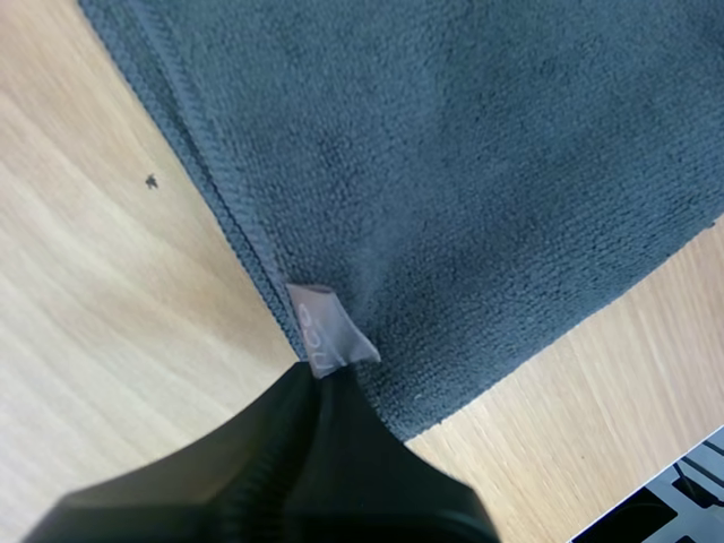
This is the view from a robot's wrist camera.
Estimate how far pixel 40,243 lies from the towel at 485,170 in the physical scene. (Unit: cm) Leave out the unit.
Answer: 13.2
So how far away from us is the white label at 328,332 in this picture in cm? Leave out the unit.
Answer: 13.2
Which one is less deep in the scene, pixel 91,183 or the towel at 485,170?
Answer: pixel 91,183
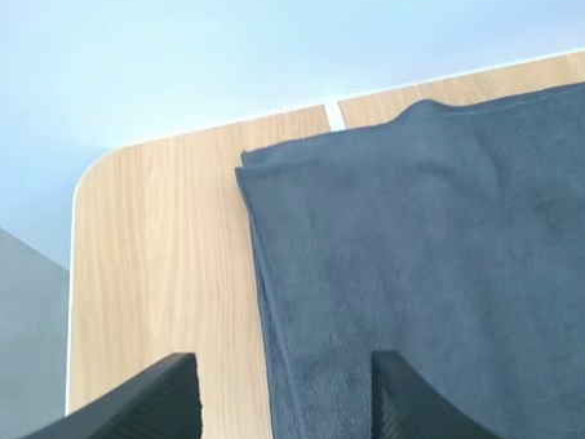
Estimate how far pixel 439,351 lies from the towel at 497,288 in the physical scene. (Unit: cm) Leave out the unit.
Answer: 5.4
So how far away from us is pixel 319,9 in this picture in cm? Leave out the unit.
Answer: 35.5
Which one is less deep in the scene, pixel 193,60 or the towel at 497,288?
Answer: towel at 497,288
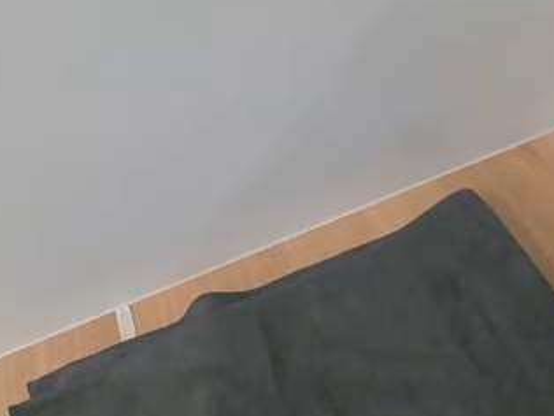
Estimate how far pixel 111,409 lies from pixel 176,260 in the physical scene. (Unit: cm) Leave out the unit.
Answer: 11.9
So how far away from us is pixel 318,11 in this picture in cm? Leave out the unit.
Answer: 41.2
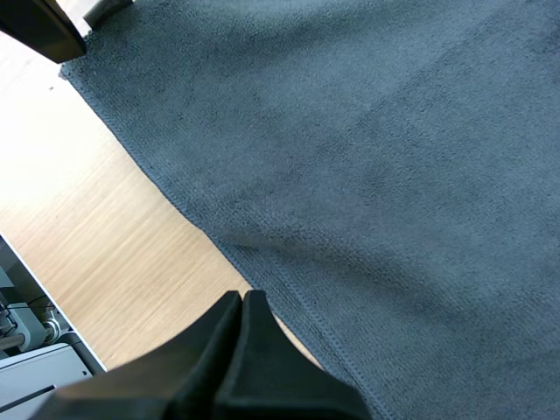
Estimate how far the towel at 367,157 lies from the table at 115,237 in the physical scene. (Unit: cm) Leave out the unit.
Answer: 16.4
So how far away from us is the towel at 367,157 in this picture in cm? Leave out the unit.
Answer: 19.6
